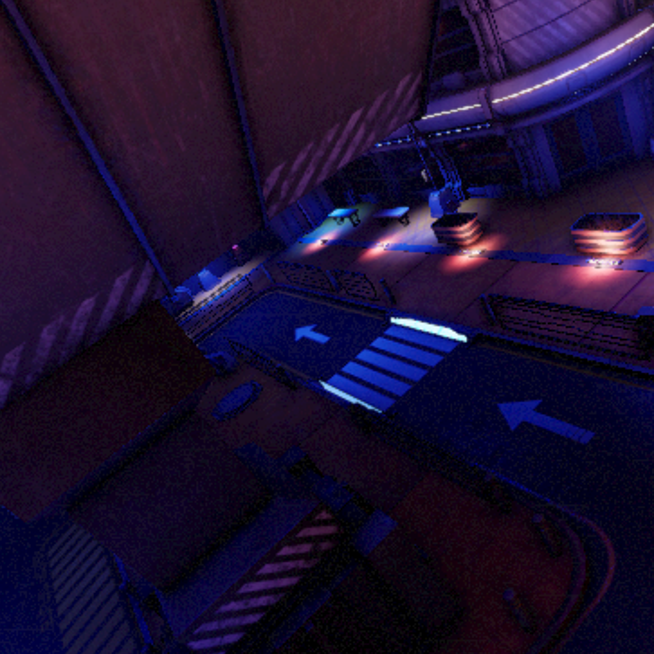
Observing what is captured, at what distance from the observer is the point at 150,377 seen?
23.9 feet

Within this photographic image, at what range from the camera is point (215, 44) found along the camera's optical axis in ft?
17.7

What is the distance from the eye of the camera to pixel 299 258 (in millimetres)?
32796

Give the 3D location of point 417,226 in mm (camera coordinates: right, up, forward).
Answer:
(4391, 4605, 27529)

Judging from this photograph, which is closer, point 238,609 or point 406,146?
point 238,609

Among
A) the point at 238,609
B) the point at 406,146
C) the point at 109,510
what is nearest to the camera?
the point at 109,510

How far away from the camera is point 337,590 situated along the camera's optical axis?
28.0 feet

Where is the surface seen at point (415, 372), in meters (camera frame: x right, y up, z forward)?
(2.80, -1.45, 17.61)

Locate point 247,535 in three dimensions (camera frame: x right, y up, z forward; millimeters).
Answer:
(-1137, -3120, 8452)

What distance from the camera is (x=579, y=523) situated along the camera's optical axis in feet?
33.3

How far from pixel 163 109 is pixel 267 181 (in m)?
1.82

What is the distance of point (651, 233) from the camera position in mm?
16637

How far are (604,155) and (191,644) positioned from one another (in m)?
21.3

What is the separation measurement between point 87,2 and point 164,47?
2.31 feet

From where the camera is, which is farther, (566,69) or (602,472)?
(566,69)

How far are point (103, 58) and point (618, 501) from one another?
406 inches

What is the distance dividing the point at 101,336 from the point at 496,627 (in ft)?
25.3

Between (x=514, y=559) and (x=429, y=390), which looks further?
(x=429, y=390)

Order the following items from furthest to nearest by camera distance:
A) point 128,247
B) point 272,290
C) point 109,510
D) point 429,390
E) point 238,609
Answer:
point 272,290, point 429,390, point 238,609, point 109,510, point 128,247

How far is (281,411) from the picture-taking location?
19.6 metres

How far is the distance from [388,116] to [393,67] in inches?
28.4

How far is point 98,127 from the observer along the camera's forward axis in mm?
5170

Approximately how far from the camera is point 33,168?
198 inches
